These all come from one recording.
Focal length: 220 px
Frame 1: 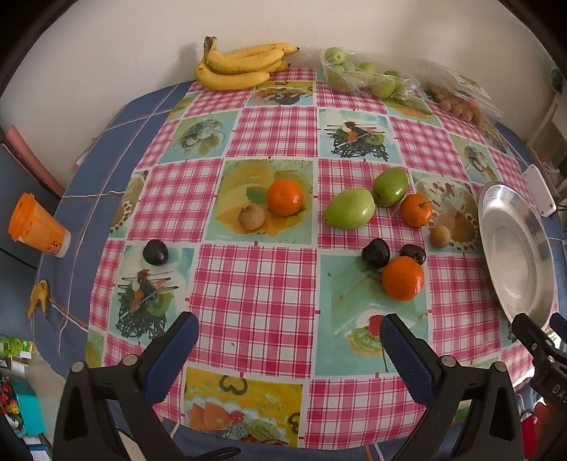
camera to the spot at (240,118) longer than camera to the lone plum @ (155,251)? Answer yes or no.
yes
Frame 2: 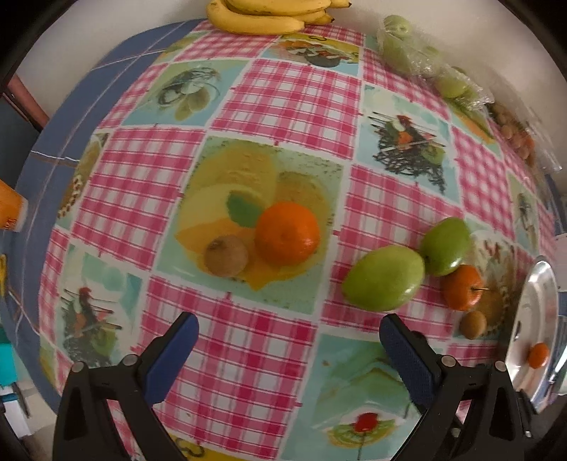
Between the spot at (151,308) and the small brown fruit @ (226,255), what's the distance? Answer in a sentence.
The estimated distance from the small brown fruit @ (226,255) to the spot at (151,308) is 2.9in.
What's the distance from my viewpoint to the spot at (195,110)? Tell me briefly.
Measured from the camera, the spot at (195,110) is 6.4in away.
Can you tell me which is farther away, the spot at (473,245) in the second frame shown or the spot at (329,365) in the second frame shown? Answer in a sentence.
As for the spot at (473,245) in the second frame shown and the spot at (329,365) in the second frame shown, the farther away is the spot at (473,245) in the second frame shown.
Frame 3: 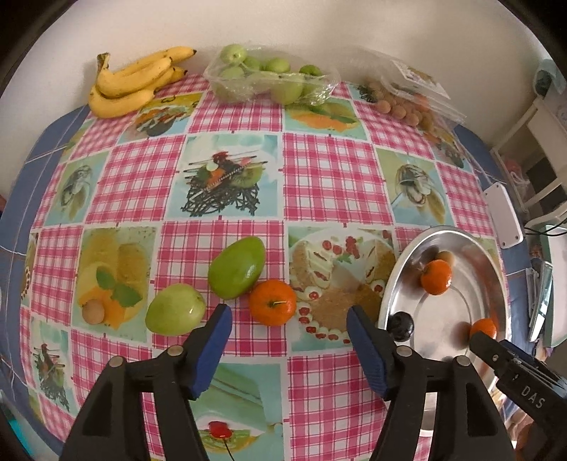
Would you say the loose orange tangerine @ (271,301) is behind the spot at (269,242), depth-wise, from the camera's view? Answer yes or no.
no
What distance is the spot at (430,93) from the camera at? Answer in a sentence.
The picture puts the spot at (430,93) at a depth of 8.8in.
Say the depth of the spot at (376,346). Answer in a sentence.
The z-distance from the camera to the spot at (376,346) is 3.0in.
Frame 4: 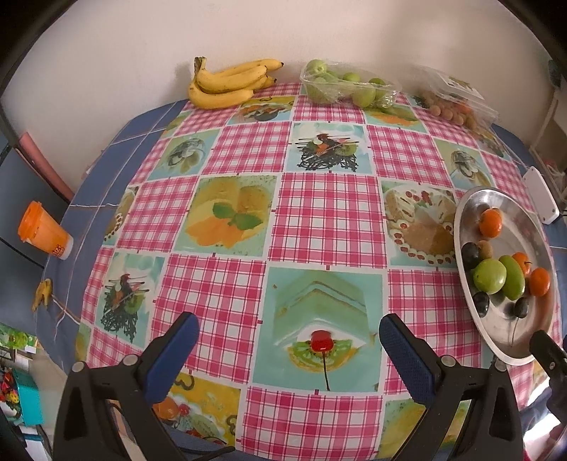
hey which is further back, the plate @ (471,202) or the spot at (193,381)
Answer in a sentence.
Comparing the spot at (193,381) and the plate @ (471,202), the more distant object is the plate @ (471,202).
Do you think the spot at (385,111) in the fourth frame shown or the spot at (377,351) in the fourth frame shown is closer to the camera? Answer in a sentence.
In the comparison between the spot at (385,111) in the fourth frame shown and the spot at (377,351) in the fourth frame shown, the closer to the camera is the spot at (377,351) in the fourth frame shown.
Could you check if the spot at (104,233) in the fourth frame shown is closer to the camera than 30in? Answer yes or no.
yes
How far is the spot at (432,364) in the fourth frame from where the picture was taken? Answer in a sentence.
From the lens, the spot at (432,364) in the fourth frame is about 2.4in away.
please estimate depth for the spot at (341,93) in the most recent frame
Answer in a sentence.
From where the picture was taken, the spot at (341,93) in the most recent frame is about 11.9in away.
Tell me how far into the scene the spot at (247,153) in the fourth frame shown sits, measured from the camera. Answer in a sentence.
The spot at (247,153) in the fourth frame shown appears at a camera distance of 11.7in.
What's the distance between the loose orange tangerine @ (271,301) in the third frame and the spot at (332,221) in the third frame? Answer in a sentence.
The actual distance between the loose orange tangerine @ (271,301) in the third frame and the spot at (332,221) in the third frame is close to 4.1in.
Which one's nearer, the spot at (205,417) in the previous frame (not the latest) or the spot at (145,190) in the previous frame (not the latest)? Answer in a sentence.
When the spot at (205,417) in the previous frame (not the latest) and the spot at (145,190) in the previous frame (not the latest) are compared by distance to the camera, the closer is the spot at (205,417) in the previous frame (not the latest).
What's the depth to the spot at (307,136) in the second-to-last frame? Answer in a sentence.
The spot at (307,136) in the second-to-last frame is at a depth of 9.7in.
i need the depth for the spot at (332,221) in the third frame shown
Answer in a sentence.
The camera is separated from the spot at (332,221) in the third frame shown by 8.4in.
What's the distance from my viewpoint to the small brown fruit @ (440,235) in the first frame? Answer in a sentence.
The picture puts the small brown fruit @ (440,235) in the first frame at a depth of 7.5in.
